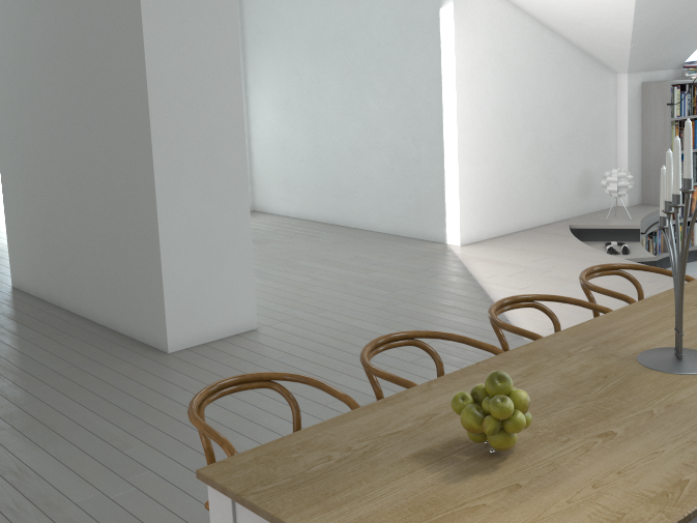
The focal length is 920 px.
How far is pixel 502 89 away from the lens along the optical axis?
345 inches

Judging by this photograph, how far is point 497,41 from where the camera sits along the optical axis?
862 cm

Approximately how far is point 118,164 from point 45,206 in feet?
4.46

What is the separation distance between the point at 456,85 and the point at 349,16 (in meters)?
1.59

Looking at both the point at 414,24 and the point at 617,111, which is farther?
the point at 617,111

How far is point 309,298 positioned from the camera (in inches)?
279

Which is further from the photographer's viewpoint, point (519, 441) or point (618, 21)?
point (618, 21)

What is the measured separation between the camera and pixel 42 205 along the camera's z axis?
7.12m

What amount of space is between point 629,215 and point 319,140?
3.36 meters

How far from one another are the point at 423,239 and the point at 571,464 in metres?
6.66

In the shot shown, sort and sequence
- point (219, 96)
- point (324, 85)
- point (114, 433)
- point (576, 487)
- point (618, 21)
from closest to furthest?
point (576, 487) < point (114, 433) < point (219, 96) < point (618, 21) < point (324, 85)

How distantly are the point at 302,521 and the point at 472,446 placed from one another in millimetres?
570

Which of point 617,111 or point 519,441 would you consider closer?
point 519,441

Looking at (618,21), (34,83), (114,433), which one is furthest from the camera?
(618,21)

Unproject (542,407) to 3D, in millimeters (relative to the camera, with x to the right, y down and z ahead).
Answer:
(573, 429, 2766)

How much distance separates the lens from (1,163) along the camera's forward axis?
7.64 m

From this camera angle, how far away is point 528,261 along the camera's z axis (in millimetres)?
7944

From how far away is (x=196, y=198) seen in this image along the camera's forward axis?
5.92 metres

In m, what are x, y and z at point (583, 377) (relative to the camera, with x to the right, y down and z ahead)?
(0.75, 0.37, 2.99)

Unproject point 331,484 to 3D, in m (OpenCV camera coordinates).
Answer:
(-0.04, 0.56, 2.35)

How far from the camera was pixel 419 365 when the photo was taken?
5.53 metres

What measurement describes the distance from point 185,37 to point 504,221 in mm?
4344

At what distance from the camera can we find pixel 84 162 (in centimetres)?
642
